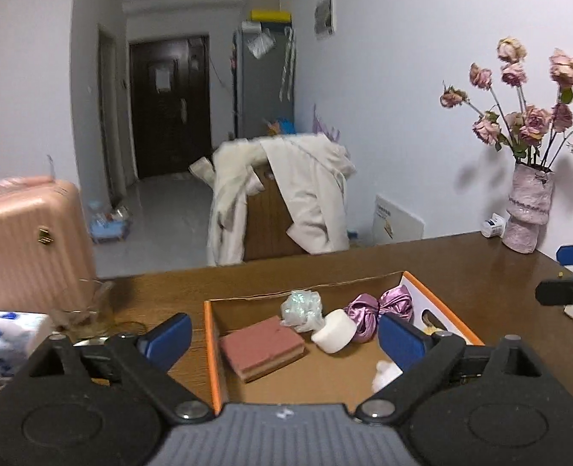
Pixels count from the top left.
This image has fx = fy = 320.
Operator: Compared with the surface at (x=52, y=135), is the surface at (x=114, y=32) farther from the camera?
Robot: Yes.
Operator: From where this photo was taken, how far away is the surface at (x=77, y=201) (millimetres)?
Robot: 470mm from the camera.
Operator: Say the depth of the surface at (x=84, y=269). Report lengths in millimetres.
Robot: 449mm.
